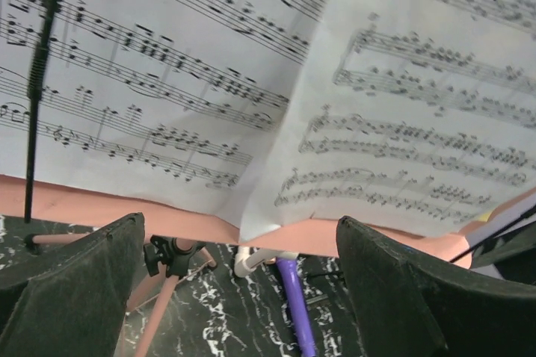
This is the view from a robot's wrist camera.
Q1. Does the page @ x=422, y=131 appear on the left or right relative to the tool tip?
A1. right

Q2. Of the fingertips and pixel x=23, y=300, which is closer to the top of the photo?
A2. the fingertips

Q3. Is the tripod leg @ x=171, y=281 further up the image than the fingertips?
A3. no

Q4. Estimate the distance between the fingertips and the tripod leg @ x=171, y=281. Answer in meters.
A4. 0.238 meters

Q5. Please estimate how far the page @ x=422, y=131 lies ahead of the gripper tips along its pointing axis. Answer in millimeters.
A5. 54 millimeters

